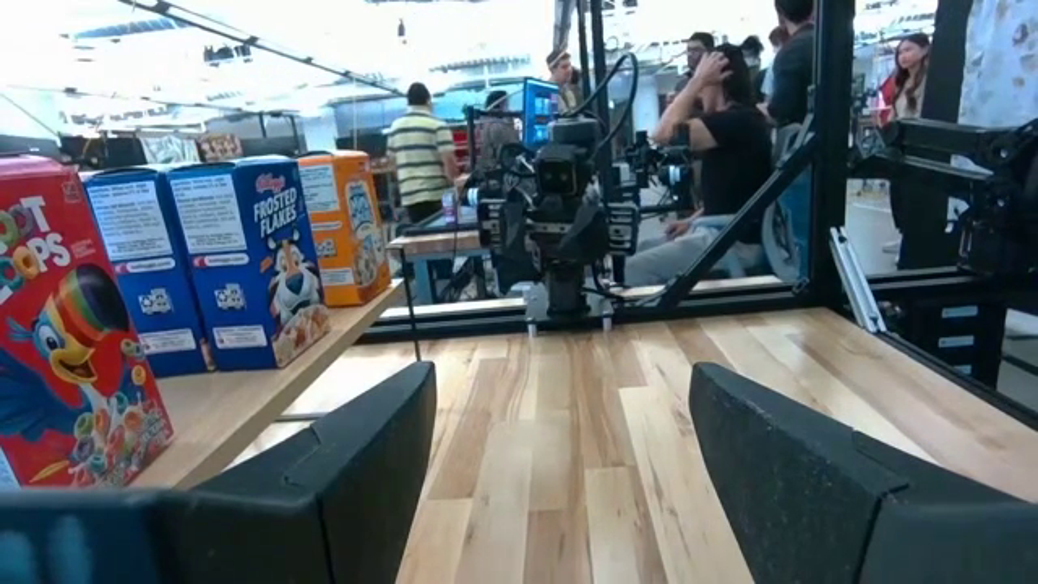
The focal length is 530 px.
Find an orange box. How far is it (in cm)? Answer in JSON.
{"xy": [333, 171], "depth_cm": 37.6}
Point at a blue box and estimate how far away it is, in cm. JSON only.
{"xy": [239, 201], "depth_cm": 28.8}
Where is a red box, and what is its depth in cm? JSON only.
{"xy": [85, 419], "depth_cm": 19.2}
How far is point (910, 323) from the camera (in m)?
0.74
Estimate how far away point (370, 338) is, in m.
0.81
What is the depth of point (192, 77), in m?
3.96
